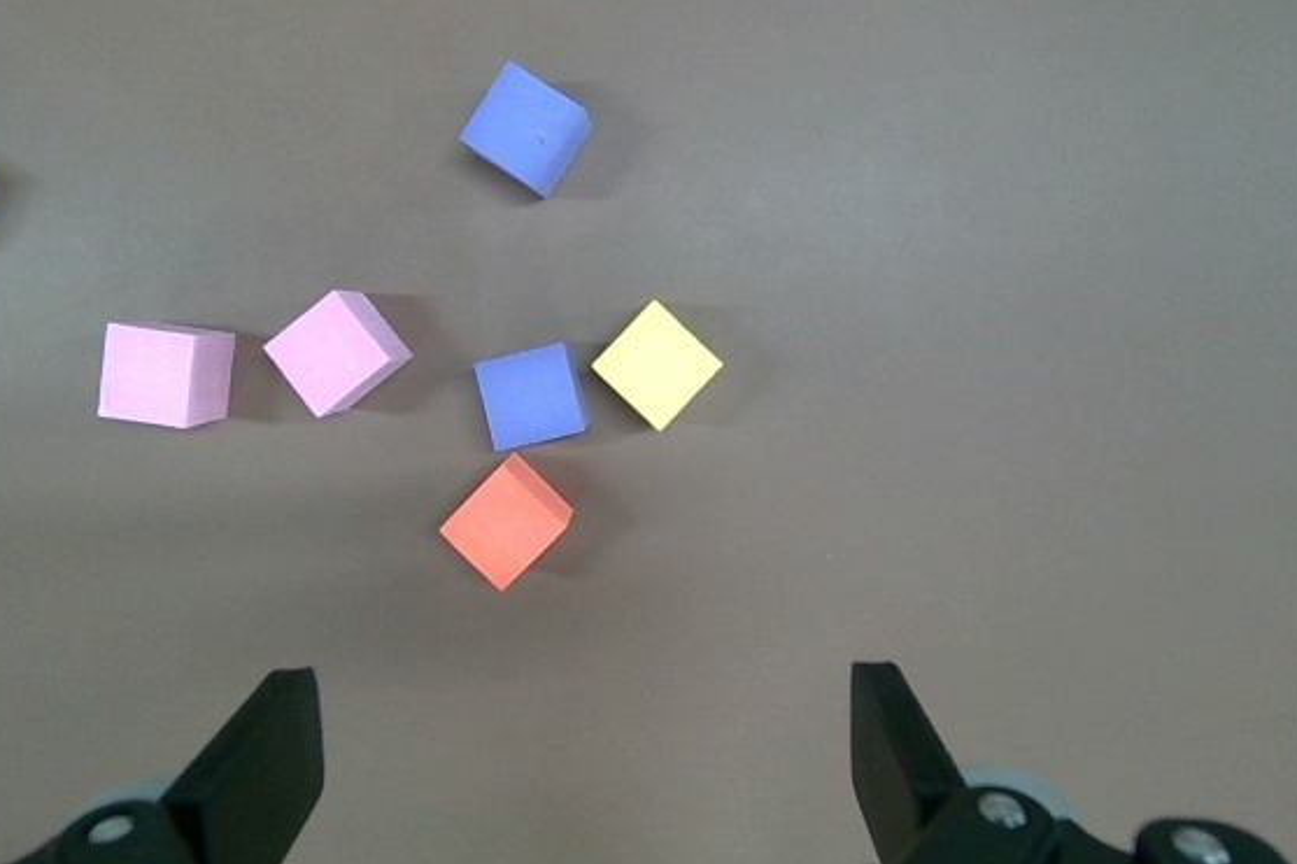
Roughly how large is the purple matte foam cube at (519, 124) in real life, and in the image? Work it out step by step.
Physical span ~ 6.9 cm
Edges: (482, 100), (572, 158)
Apparent span = sqrt((572 - 482)**2 + (158 - 100)**2) = 107 px
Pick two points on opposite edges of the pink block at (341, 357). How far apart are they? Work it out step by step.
Physical span ~ 6.6 cm
Edges: (305, 312), (369, 392)
Apparent span = sqrt((369 - 305)**2 + (392 - 312)**2) = 102 px
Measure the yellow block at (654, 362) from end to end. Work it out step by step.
Physical span ~ 6.1 cm
Edges: (622, 332), (691, 398)
Apparent span = sqrt((691 - 622)**2 + (398 - 332)**2) = 95 px
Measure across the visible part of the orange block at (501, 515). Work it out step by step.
Physical span ~ 5.8 cm
Edges: (476, 490), (538, 552)
Apparent span = sqrt((538 - 476)**2 + (552 - 490)**2) = 88 px
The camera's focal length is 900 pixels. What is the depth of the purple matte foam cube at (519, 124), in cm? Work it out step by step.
Distance from the camera = focal length * physical span / apparent span = 900 * 6.9 / 107 = 58.0 cm
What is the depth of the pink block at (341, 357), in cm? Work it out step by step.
Distance from the camera = focal length * physical span / apparent span = 900 * 6.6 / 102 = 58.2 cm
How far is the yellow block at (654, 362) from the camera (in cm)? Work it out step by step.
Distance from the camera = focal length * physical span / apparent span = 900 * 6.1 / 95 = 57.8 cm
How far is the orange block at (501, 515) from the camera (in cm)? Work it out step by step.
Distance from the camera = focal length * physical span / apparent span = 900 * 5.8 / 88 = 59.3 cm
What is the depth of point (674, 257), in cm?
63.9
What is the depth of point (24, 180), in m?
0.65
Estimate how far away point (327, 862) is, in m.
0.66
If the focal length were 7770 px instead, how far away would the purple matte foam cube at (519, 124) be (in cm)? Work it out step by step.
Distance from the camera = focal length * physical span / apparent span = 7770 * 6.9 / 107 = 501.1 cm
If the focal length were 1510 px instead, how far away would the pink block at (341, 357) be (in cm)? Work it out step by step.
Distance from the camera = focal length * physical span / apparent span = 1510 * 6.6 / 102 = 97.7 cm
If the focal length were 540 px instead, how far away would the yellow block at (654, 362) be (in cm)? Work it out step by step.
Distance from the camera = focal length * physical span / apparent span = 540 * 6.1 / 95 = 34.7 cm
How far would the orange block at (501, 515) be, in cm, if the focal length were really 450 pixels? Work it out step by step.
Distance from the camera = focal length * physical span / apparent span = 450 * 5.8 / 88 = 29.7 cm
